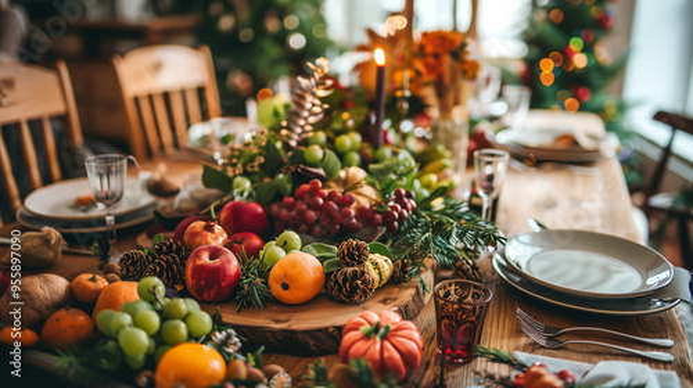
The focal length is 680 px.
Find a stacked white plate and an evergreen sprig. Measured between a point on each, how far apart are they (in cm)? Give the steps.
Stacked white plate: pixel (586, 272), depth ≈ 100.0 cm
Evergreen sprig: pixel (442, 232), depth ≈ 98.1 cm
Offset across the image ≈ 22.5 cm
Depth offset = 100.0 − 98.1 = 1.9 cm
Total distance = √(offset across the image² + depth offset²) = √(22.5² + 1.9²) = 22.6 cm
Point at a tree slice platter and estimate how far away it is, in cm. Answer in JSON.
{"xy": [318, 319], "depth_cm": 84.5}
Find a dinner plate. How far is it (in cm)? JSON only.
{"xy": [580, 302], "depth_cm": 91.0}
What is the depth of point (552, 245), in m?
1.071
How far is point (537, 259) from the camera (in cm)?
103.0
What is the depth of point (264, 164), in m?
1.157
